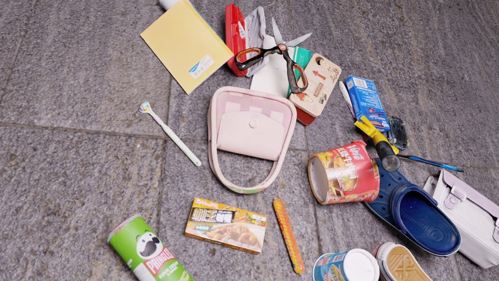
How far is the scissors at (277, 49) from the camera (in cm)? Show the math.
Edge pixels: (234, 55), (307, 87)
True size parallel to the image plane ~ 19.0 cm
Size in pixels = sqrt((307 - 234)**2 + (87 - 55)**2) = 80 px
Focal length ~ 360 px
Distance from the camera = focal length * true size / size in pixels = 360 * 19.0 / 80 = 85.5 cm
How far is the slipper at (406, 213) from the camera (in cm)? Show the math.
Edge pixels: (375, 158), (454, 253)
True size parallel to the image plane ~ 26.2 cm
Size in pixels = sqrt((454 - 375)**2 + (253 - 158)**2) = 124 px
Distance from the camera = focal length * true size / size in pixels = 360 * 26.2 / 124 = 76.1 cm
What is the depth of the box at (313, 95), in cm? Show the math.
Edge pixels: (330, 60), (297, 119)
True size parallel to the image plane ~ 16.9 cm
Size in pixels = sqrt((330 - 297)**2 + (119 - 60)**2) = 68 px
Distance from the camera = focal length * true size / size in pixels = 360 * 16.9 / 68 = 89.5 cm
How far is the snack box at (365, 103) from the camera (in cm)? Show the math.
Edge pixels: (362, 78), (380, 132)
True size parallel to the image plane ~ 15.1 cm
Size in pixels = sqrt((380 - 362)**2 + (132 - 78)**2) = 57 px
Distance from the camera = focal length * true size / size in pixels = 360 * 15.1 / 57 = 95.4 cm
